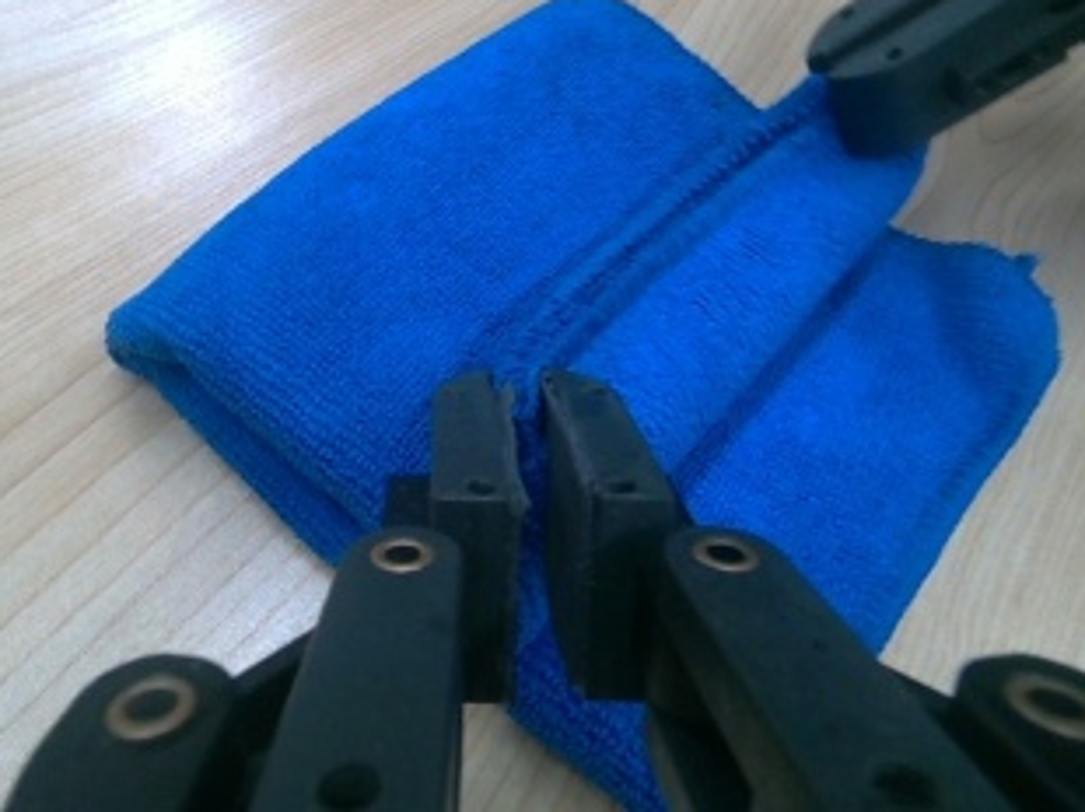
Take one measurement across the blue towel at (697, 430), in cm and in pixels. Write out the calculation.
Real size ≈ 14.1 cm
Endpoints: (363, 116), (897, 617)
Size in pixels = √((897 - 363)² + (617 - 116)²) = 732 px
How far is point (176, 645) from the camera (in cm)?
13.0
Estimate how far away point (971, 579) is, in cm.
14.9
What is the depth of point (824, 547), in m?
0.12
